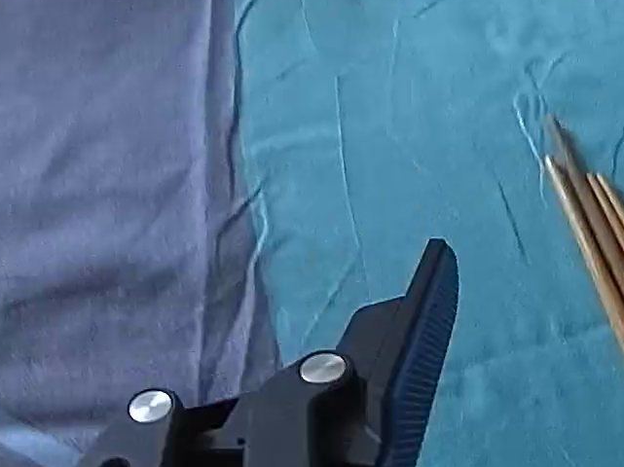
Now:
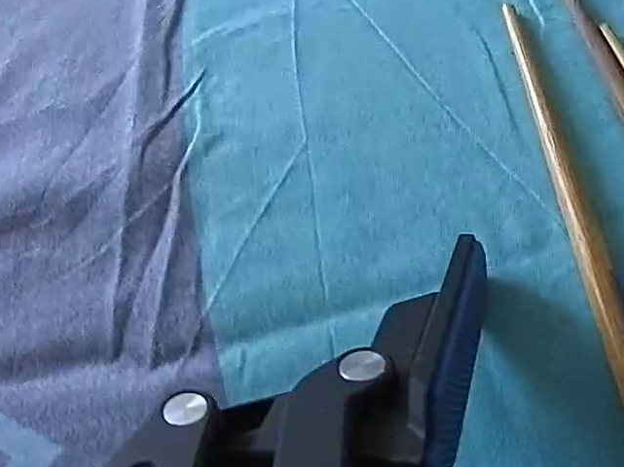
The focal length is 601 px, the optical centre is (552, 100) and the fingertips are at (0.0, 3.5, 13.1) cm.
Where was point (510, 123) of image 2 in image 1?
[519, 249]
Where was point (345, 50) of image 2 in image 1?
[387, 176]
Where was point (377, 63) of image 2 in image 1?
[414, 190]
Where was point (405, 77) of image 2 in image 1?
[437, 204]
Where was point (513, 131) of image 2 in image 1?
[522, 256]
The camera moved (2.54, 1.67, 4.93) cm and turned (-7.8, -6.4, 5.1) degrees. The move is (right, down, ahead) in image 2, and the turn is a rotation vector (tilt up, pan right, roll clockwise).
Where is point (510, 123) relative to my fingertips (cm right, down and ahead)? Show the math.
In image 1: (519, 249)
Lens distortion: small
Without the rotation = (519, 249) rotated by (7.8, 6.4, -5.1) degrees = (596, 164)
Shift in x = 596 - 510 = 86 px
Pixels from centre = 596 - 552 = 44 px
Depth = (focal length * move right - pixels from centre * move ahead) / shift = (601 * 2.54 - 44 * 4.93) / 86 = (1526.54 - 216.92) / 86 = 1309.62 / 86 = 15.2 cm
Right of the camera = (x - centre x) * depth / focal length = (510 - 552) * 15.2 / 601 = -1.1 cm
Down from the camera = (y - centre y) * depth / focal length = (123 - 100) * 15.2 / 601 = 0.6 cm
From the fingertips = (right, down, depth) - fingertips = (-1.1, 0.6, 15.2) - (0.0, 3.5, 13.1) = (-1.1, -2.9, 2.1) cm
Between the fingers? no
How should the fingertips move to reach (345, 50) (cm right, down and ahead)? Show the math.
In image 1: (387, 176)
Lens distortion: small
Without the rotation = (387, 176) rotated by (7.8, 6.4, -5.1) degrees = (462, 104)
Shift in x = 462 - 345 = 117 px
Pixels from centre = 462 - 552 = -90 px
Depth = (focal length * move right - pixels from centre * move ahead) / shift = (601 * 2.54 - (-90) * 4.93) / 117 = (1526.54 - (-443.7)) / 117 = 1970.24 / 117 = 16.8 cm
Right of the camera ≈ -6.1 cm
Down from the camera ≈ -1.5 cm
From the fingertips = (right, down, depth) - fingertips = (-6.1, -1.5, 16.8) - (0.0, 3.5, 13.1) = (-6.1, -5.0, 3.7) cm
Between the fingers? no
